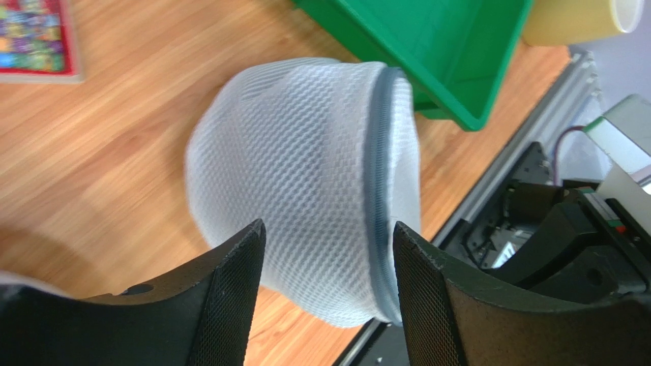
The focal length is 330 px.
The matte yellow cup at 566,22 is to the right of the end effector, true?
yes
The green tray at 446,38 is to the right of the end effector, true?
yes
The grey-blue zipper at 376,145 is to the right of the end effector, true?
yes
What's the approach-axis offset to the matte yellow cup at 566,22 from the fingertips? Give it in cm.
31.4 cm
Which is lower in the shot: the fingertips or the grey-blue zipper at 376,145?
the fingertips
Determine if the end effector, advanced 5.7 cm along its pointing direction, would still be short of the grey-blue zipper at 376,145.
no
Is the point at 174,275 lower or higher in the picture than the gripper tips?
lower
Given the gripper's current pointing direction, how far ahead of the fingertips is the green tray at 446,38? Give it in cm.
27.4 cm
